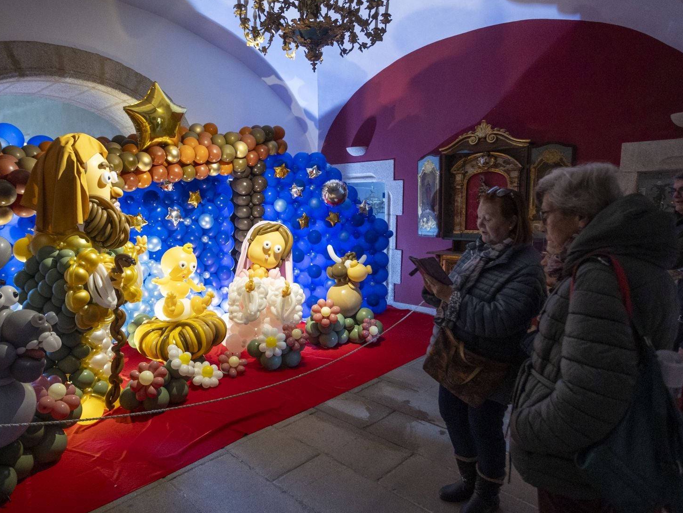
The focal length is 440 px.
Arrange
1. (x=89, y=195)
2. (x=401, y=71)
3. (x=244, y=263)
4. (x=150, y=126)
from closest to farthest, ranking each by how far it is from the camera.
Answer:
(x=89, y=195)
(x=150, y=126)
(x=244, y=263)
(x=401, y=71)

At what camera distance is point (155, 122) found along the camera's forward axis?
154 inches

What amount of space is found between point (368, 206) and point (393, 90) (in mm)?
2203

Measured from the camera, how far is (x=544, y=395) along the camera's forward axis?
4.69ft

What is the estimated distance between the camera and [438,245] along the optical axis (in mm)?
6706

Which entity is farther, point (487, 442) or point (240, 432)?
point (240, 432)

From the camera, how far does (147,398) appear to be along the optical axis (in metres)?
3.24

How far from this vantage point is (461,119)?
6423 mm

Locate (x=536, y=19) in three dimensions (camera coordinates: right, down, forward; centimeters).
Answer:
(236, -289, 564)

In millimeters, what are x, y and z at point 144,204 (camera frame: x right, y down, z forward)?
(-2290, -601, 4850)

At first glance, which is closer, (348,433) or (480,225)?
(480,225)

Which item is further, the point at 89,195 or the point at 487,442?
the point at 89,195

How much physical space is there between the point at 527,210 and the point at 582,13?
14.6 feet

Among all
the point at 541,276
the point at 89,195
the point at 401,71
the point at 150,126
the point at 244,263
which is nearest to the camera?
the point at 541,276

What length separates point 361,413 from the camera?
140 inches

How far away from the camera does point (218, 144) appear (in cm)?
461

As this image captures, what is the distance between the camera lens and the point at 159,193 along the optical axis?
4.92 meters

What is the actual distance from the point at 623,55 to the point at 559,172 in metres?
4.68

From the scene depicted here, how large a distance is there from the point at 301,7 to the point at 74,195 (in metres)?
2.51

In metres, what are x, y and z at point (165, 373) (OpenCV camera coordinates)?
(-1.42, 0.94, 3.36)

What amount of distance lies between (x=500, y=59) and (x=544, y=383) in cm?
565

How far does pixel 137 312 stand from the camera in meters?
4.73

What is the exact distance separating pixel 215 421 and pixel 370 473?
1.25 metres
